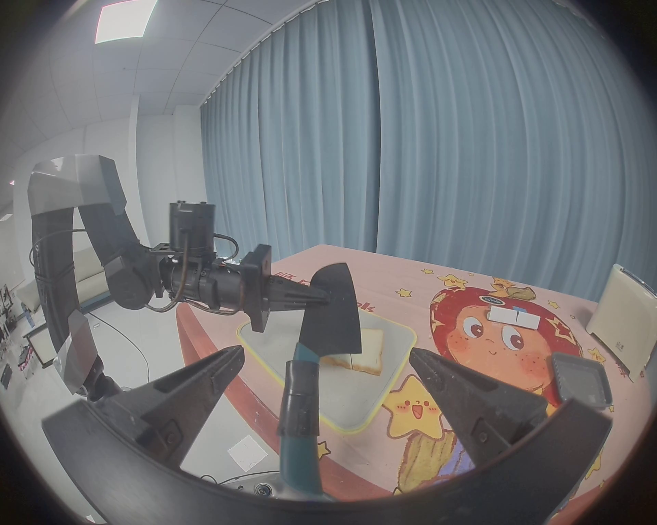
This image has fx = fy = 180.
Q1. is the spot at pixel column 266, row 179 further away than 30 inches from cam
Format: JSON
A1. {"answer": true}

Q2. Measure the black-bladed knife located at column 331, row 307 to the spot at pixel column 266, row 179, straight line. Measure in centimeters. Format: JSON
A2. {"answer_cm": 175.0}

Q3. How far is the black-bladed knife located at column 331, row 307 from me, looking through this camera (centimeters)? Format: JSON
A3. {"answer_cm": 20.5}

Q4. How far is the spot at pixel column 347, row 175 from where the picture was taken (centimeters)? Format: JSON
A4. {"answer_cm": 110.8}

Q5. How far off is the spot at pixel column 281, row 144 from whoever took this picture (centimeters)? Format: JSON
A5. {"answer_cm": 135.7}

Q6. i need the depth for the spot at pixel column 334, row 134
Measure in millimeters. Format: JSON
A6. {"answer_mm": 1057}

